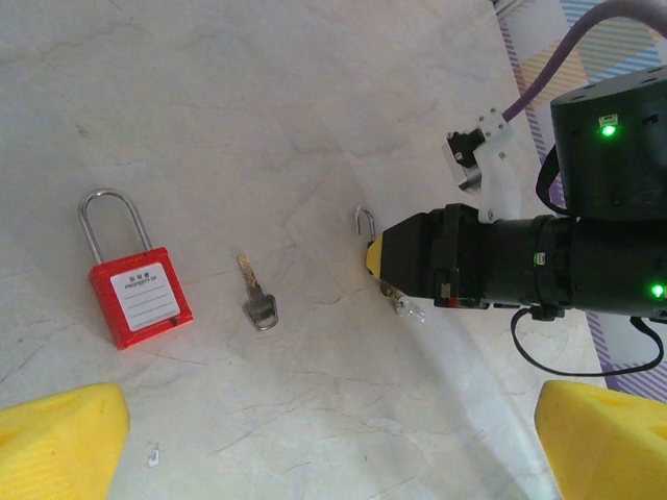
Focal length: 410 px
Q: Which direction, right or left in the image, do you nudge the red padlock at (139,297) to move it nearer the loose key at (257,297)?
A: right
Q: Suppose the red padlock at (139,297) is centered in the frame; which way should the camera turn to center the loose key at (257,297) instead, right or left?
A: right
